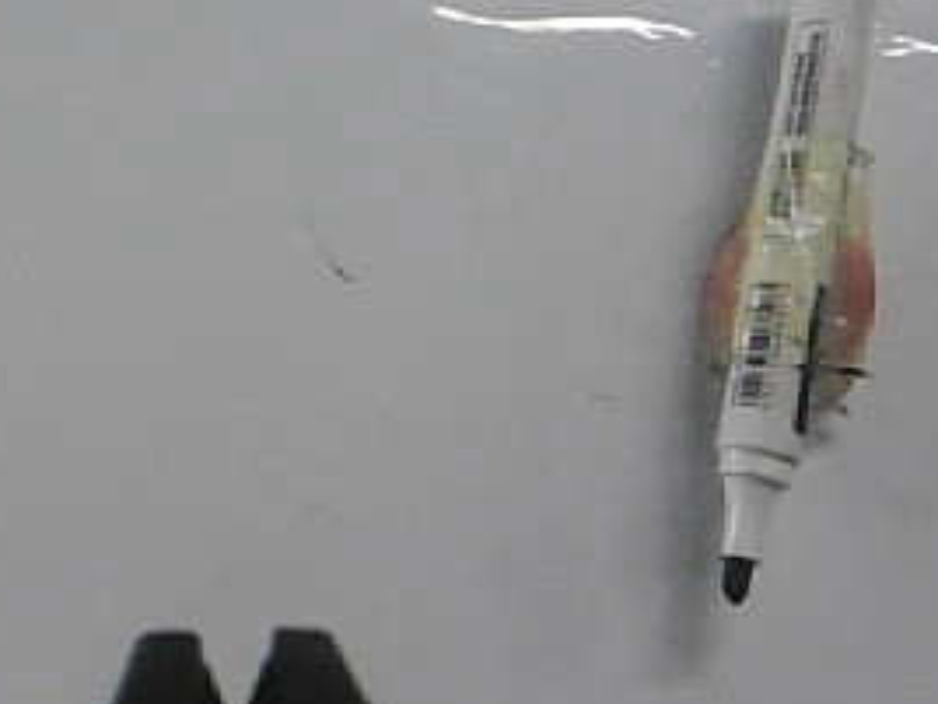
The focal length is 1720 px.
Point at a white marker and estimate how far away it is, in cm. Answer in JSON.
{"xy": [803, 194], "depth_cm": 31.6}
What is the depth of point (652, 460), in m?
0.326
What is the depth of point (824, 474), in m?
0.324
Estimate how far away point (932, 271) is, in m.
0.338
